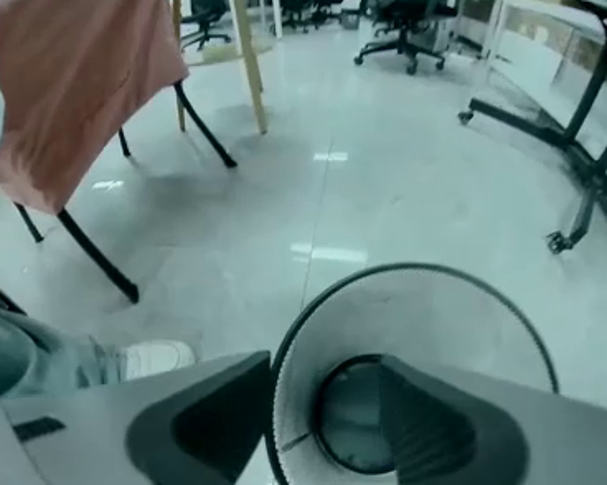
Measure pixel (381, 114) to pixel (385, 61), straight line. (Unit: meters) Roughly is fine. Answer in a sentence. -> The actual distance between pixel (381, 114) and pixel (385, 61) is close to 1.04 m.
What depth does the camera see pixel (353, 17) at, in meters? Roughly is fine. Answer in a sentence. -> Pixel (353, 17) has a depth from the camera of 2.69 m.
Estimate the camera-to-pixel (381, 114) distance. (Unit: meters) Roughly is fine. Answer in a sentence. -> From the lens, pixel (381, 114) is about 0.98 m away.
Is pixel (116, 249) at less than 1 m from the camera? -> yes
